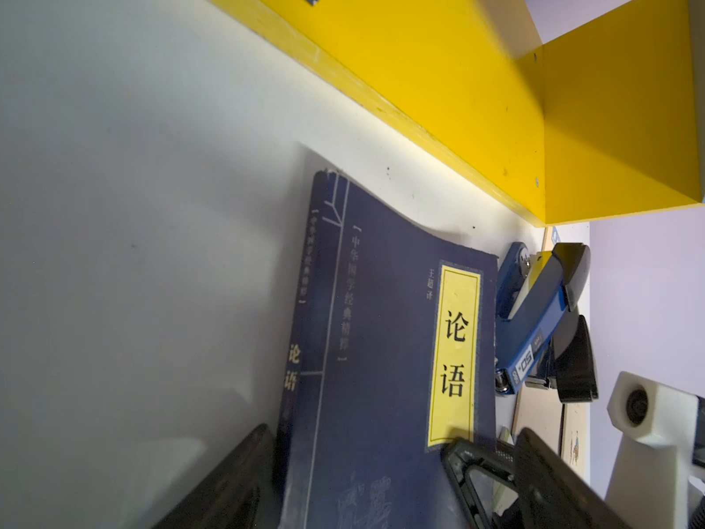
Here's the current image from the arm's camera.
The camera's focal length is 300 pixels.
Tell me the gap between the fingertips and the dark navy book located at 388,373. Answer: 3.2 cm.
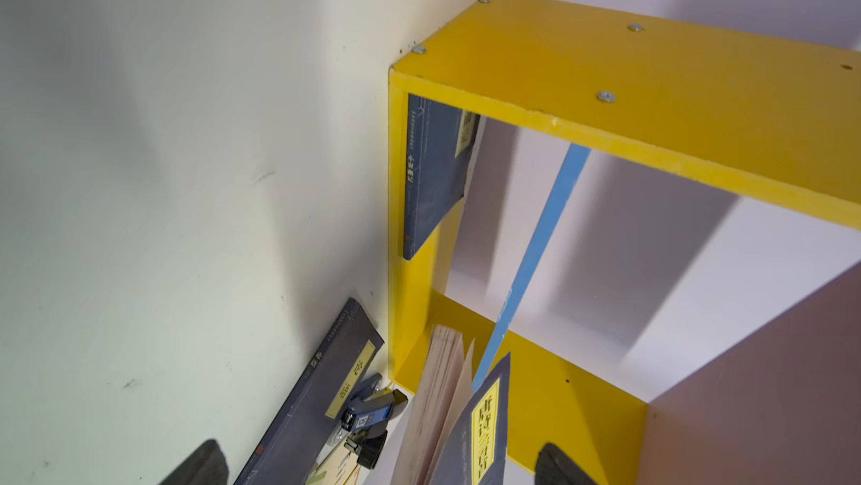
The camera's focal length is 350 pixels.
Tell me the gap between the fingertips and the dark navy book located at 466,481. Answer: 16.9 cm.
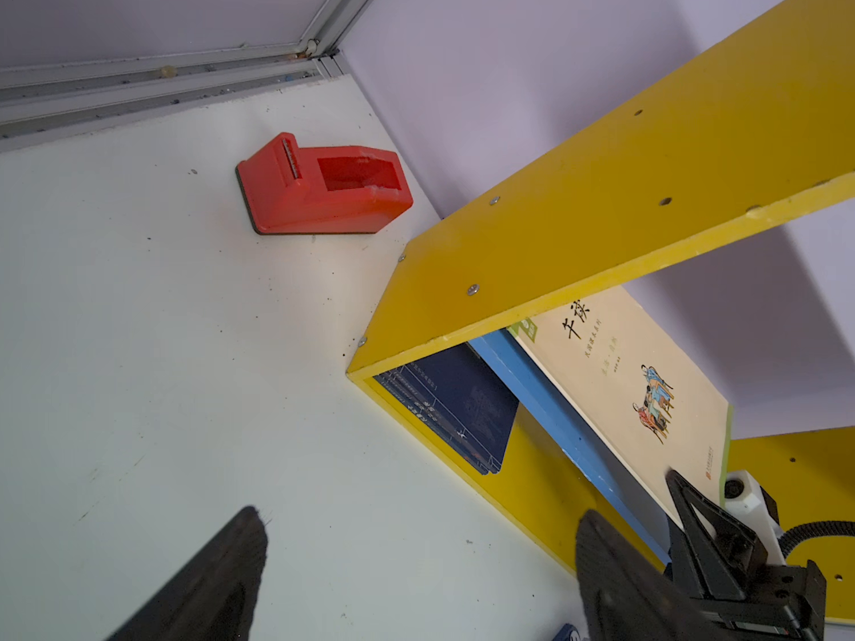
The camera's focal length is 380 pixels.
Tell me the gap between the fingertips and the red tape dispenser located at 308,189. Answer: 27.5 cm.
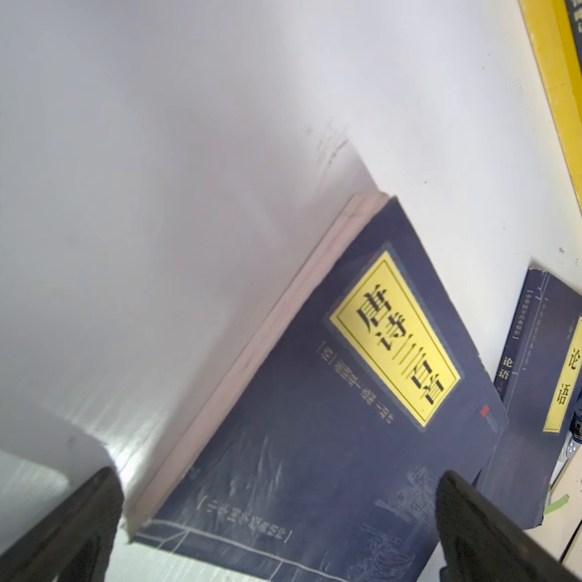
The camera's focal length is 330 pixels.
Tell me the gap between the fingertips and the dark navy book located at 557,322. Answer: 26.2 cm.
